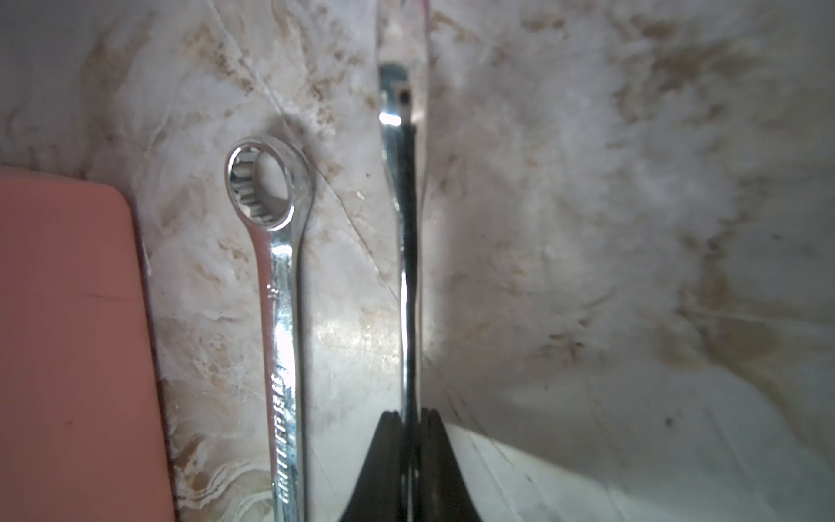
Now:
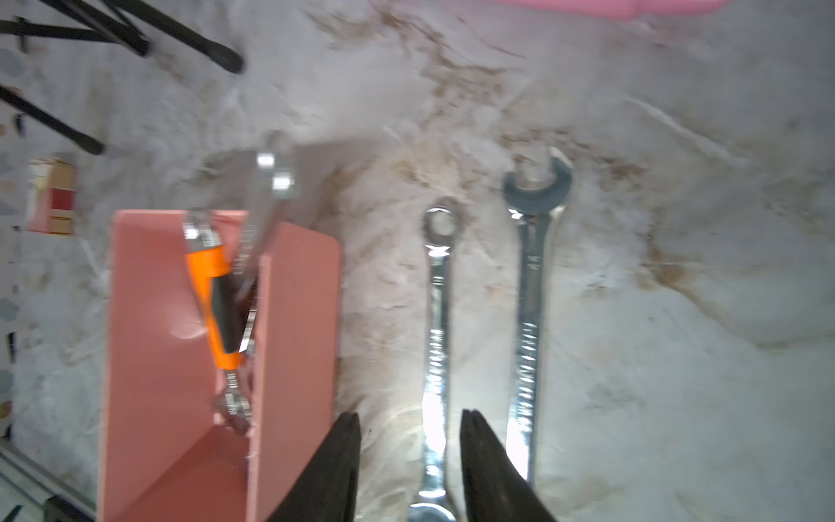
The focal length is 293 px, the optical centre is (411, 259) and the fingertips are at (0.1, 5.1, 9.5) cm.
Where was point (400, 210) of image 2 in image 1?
[209, 140]
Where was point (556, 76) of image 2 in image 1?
out of view
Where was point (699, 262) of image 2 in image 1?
[821, 326]
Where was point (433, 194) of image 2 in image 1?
[261, 107]
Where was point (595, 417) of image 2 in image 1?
out of view
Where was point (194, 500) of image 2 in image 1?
out of view
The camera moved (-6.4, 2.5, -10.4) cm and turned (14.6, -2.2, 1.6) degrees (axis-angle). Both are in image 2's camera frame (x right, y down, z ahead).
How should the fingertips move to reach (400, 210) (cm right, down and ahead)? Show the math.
In image 1: (209, 140)
Lens distortion: small
Corrected for the turn = (209, 140) rotated by (-14.6, 2.2, -1.6) degrees = (235, 227)
Shift in x = 235 − 400 = -165 px
Pixels from centre = 235 − 411 = -176 px
Depth = (focal length × move right − pixels from centre × move ahead) ÷ shift = (293 × (-6.4) − (-176) × (-10.4)) ÷ (-165) = (-1875.2 − 1830.4) ÷ (-165) = -3705.6 ÷ (-165) = 22.5 cm
Right of the camera ≈ -0.8 cm
Down from the camera ≈ -3.5 cm
Offset = (right, down, depth) − fingertips = (-0.8, -3.5, 22.5) − (0.1, 5.1, 9.5) = (-0.9, -8.6, 13.0) cm
Would closing now pinch that exact spot? no
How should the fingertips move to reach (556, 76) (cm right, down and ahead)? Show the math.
In image 1: out of view, so can't triangulate
Depth by eye ≈ 18.5 cm
Right of the camera ≈ 9.2 cm
Down from the camera ≈ -10.8 cm
Offset = (right, down, depth) − fingertips = (9.2, -10.8, 18.5) − (0.1, 5.1, 9.5) = (9.1, -15.9, 9.0) cm
Would closing now pinch that exact spot? no
